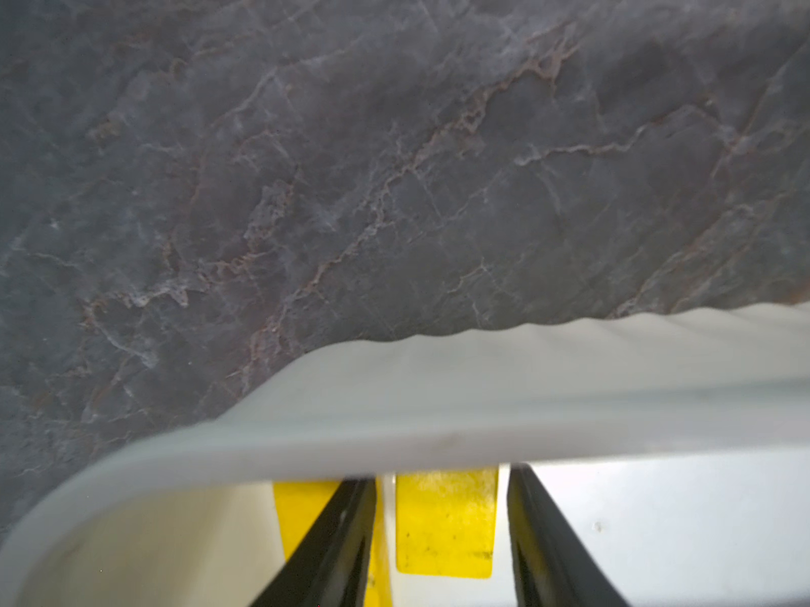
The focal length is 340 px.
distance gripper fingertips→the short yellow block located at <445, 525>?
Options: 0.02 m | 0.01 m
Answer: 0.02 m
